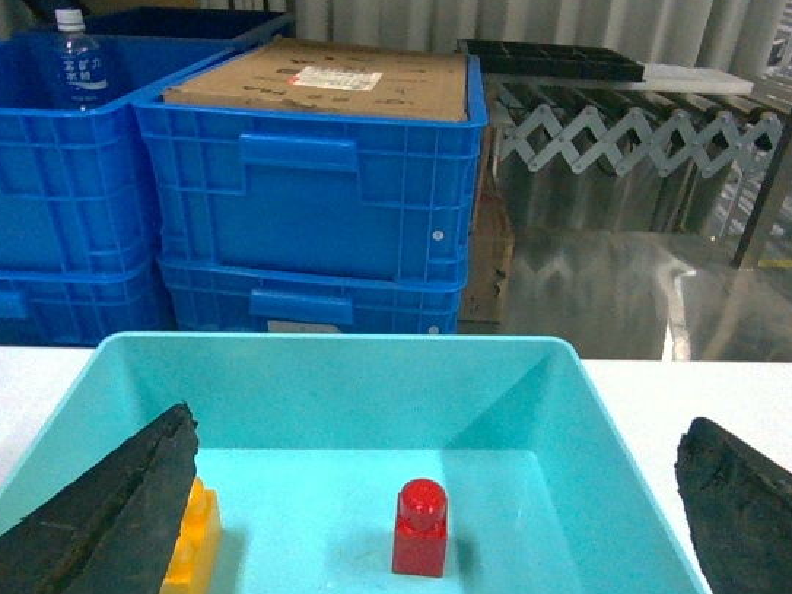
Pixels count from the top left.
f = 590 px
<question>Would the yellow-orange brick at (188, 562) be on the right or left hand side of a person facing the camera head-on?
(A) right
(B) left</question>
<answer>A</answer>
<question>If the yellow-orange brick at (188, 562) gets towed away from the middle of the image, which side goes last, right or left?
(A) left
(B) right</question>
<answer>B</answer>
